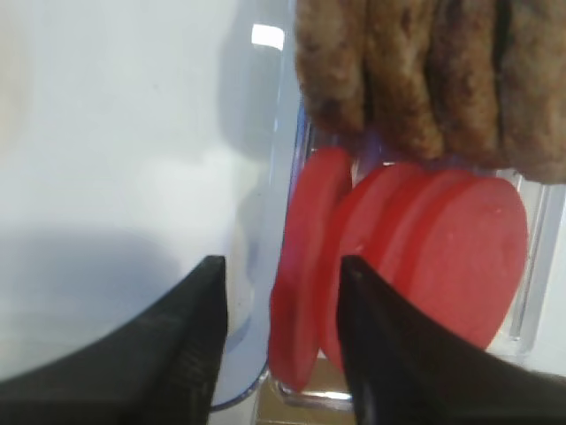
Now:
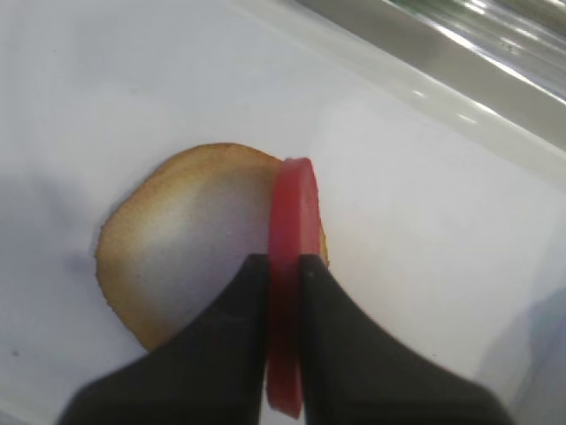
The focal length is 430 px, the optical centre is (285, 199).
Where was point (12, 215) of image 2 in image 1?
out of view
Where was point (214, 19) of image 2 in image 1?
out of view
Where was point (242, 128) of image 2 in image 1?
out of view
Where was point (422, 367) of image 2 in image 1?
on the gripper
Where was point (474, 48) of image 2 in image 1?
out of view
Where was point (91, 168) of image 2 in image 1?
out of view
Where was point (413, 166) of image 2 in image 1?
out of view
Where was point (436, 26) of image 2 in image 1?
out of view
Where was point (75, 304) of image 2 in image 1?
out of view
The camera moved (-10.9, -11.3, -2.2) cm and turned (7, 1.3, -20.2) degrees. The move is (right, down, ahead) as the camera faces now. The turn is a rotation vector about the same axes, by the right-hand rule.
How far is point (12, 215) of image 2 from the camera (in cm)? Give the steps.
Match in image 1: out of view, so can't triangulate
Depth by eye ~ 19.1 cm
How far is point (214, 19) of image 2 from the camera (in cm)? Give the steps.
Match in image 1: out of view, so can't triangulate
Depth by eye ~ 19.6 cm
